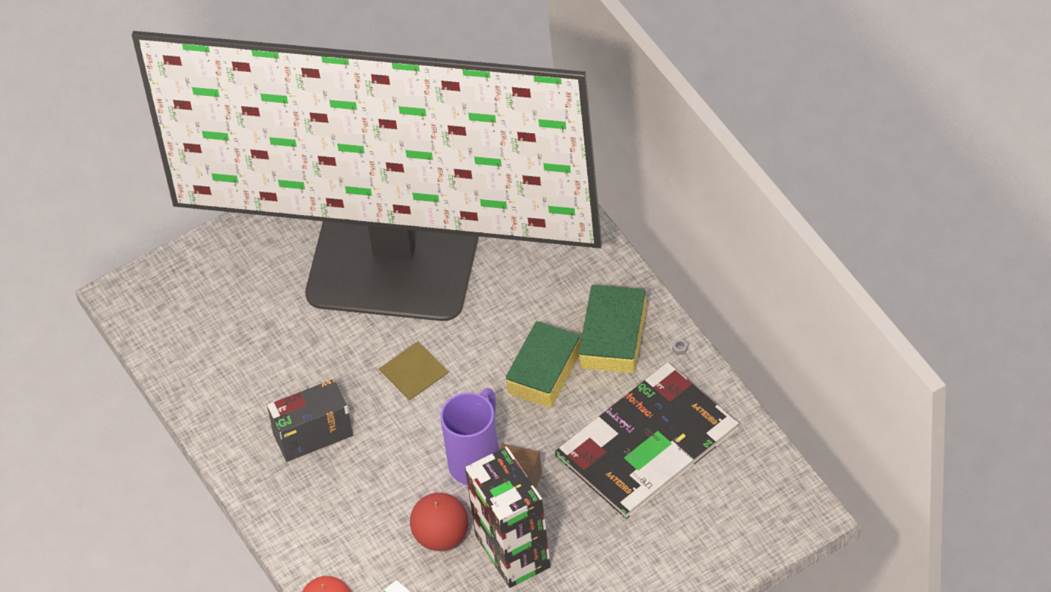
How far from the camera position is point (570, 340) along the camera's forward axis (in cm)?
516.7

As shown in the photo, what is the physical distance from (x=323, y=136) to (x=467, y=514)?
536mm

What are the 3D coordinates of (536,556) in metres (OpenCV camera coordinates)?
(0.014, 0.335, 4.968)

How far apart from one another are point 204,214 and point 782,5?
106.5 centimetres

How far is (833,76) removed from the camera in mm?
6569

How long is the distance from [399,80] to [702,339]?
57.4 centimetres

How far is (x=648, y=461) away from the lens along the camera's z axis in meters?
5.077

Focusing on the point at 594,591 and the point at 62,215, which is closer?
the point at 594,591

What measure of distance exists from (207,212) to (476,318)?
1343 mm

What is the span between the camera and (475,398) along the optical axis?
16.540ft

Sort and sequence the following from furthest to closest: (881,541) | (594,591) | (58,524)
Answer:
(58,524) > (881,541) > (594,591)

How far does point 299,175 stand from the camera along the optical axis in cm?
517.0

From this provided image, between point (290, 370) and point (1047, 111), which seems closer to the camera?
point (290, 370)

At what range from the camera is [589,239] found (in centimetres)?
517.2

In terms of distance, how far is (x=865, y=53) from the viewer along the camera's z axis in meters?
6.593

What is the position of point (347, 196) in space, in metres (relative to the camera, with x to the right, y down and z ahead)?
(-0.240, -0.134, 5.190)

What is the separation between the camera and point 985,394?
616.6 centimetres
